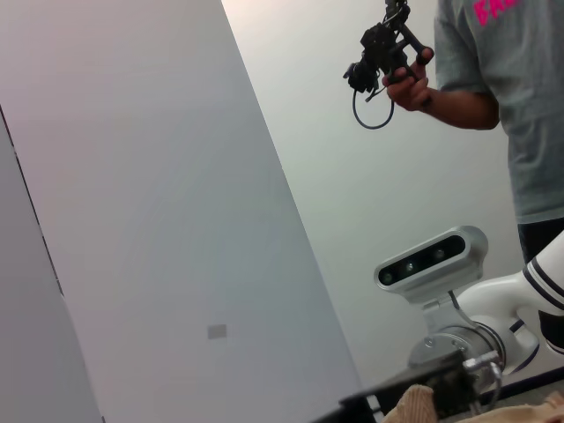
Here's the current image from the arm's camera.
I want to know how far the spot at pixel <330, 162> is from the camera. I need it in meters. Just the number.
2.46
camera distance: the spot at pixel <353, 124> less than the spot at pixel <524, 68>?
Nope.
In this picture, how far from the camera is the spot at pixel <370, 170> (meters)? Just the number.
2.41
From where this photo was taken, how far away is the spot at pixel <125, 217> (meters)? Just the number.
0.88
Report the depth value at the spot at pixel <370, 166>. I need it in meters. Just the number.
2.41
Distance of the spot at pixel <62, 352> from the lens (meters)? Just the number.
0.81
